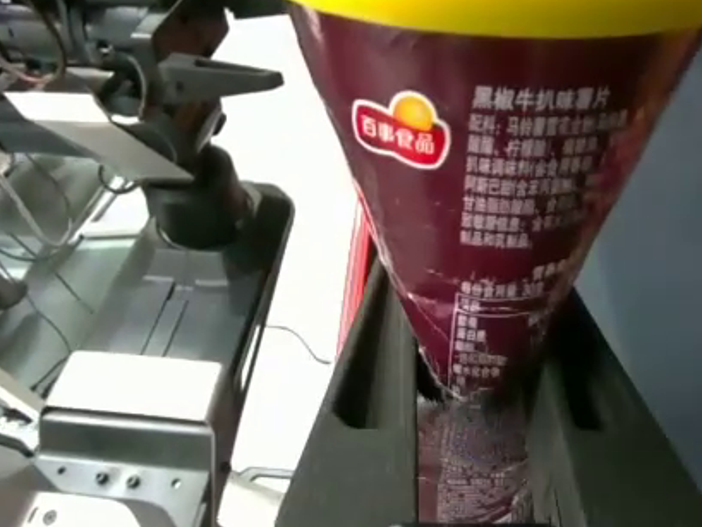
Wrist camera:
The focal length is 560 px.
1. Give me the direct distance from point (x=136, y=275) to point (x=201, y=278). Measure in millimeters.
64 millimeters
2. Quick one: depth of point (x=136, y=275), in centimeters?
54.8 centimeters
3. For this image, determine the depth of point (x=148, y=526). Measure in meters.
0.414 meters
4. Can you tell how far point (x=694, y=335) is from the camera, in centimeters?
24.4 centimeters
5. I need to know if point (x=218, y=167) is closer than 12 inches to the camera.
Nope
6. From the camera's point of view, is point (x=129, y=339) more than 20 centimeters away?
Yep
